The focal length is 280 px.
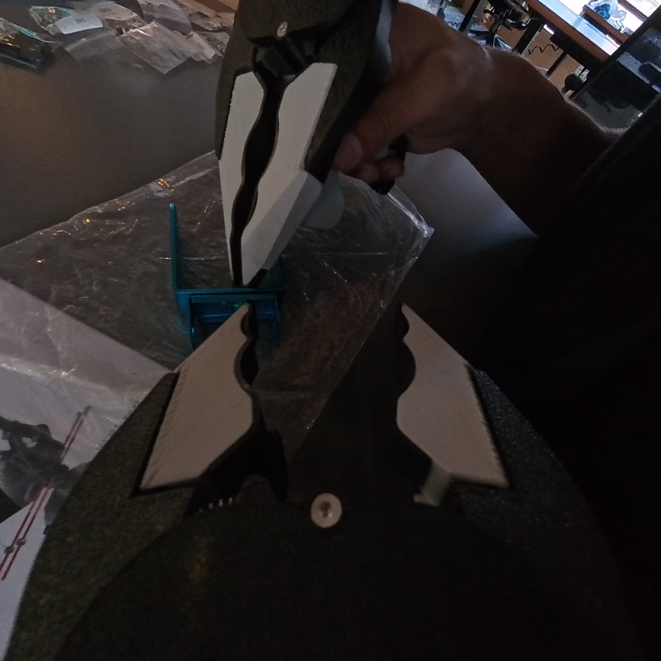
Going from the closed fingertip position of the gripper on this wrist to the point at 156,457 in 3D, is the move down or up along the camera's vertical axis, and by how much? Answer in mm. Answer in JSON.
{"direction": "down", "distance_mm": 44}

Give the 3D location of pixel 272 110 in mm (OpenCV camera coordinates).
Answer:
(-28, -106, 134)

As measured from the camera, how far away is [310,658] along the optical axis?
3.6 centimetres

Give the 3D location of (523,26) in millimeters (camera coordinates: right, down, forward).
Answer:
(1727, -2727, 2486)

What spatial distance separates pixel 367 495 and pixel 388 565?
0.111 metres

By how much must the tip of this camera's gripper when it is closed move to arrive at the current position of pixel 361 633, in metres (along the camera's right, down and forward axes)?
(0.004, 0.056, -0.114)

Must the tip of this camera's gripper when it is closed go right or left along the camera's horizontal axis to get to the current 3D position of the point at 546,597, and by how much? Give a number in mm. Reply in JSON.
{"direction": "right", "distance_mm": 32}

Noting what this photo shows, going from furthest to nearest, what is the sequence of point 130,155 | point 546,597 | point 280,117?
point 130,155
point 280,117
point 546,597

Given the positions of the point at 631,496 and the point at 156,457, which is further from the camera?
the point at 631,496

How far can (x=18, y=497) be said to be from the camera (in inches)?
4.08

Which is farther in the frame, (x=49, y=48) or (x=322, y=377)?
(x=49, y=48)

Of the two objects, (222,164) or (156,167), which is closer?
(222,164)

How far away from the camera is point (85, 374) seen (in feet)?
0.416

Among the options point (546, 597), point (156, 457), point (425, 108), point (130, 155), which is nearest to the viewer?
point (546, 597)

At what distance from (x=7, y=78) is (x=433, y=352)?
1.021 feet

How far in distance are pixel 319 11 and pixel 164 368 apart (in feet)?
0.549

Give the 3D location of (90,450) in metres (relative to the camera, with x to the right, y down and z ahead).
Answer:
(-0.100, 0.050, 0.116)

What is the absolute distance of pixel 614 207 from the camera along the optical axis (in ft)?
0.478

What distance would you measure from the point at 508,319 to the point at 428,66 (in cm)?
16.8

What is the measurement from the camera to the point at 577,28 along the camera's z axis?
60.13 inches

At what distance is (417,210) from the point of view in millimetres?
267

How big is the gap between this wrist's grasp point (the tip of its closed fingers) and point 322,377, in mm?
44

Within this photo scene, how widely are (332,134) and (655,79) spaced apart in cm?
257.6

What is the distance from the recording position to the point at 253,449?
0.070 meters

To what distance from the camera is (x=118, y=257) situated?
154 mm

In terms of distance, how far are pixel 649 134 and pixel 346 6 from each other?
0.509ft

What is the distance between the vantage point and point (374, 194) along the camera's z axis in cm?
25.7
